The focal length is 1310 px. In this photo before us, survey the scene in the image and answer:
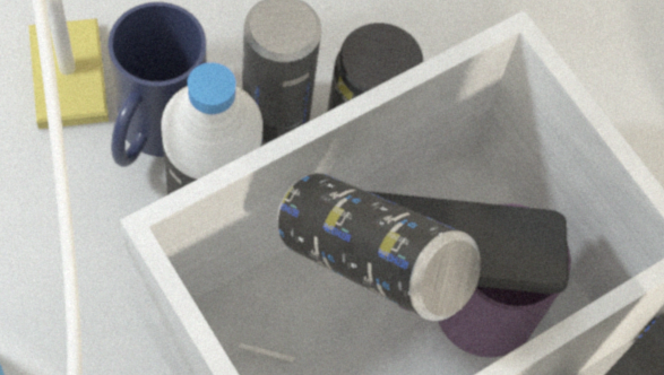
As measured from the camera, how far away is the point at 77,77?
99.5cm

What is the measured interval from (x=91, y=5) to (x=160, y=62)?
0.095 metres

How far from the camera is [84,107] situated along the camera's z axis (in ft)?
3.231

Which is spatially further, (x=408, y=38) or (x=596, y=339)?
(x=408, y=38)

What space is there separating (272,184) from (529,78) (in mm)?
190

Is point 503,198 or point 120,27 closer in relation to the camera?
point 120,27

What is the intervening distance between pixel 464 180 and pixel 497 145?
4.0 centimetres

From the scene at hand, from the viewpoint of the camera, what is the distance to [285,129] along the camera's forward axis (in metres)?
0.975

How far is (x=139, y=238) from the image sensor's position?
0.779m

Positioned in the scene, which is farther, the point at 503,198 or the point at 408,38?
the point at 503,198

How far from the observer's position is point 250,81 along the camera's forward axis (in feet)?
3.042

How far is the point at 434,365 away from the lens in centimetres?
93.5

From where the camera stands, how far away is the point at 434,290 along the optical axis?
2.396 ft

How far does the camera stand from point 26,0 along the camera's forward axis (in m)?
1.037

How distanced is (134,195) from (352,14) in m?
0.233

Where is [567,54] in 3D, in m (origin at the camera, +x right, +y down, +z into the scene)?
(0.190, -0.107, 1.055)

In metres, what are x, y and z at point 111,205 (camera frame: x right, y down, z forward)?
(-0.163, 0.013, 0.970)
